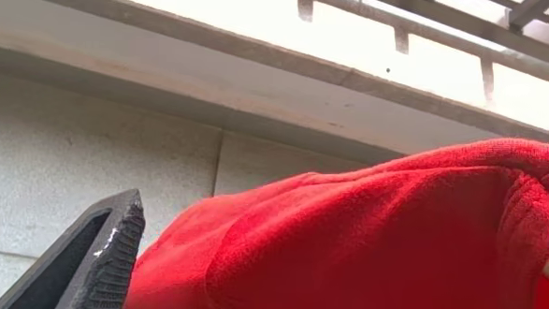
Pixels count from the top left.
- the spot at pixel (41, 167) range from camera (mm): 857
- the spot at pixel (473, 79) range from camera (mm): 815
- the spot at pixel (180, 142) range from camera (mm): 937
